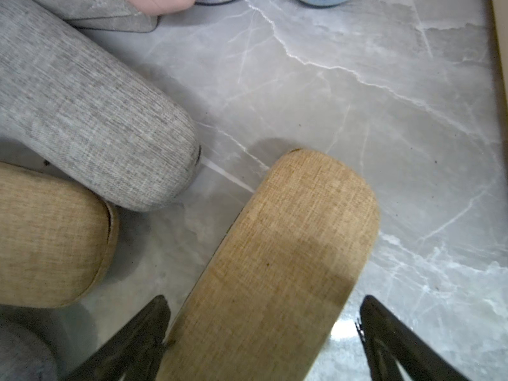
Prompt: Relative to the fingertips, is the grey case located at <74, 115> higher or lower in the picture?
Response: Higher

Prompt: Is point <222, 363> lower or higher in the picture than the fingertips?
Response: Lower

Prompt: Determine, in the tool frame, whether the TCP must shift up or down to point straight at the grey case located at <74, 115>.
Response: Up

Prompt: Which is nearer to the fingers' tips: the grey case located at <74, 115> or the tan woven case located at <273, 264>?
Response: The tan woven case

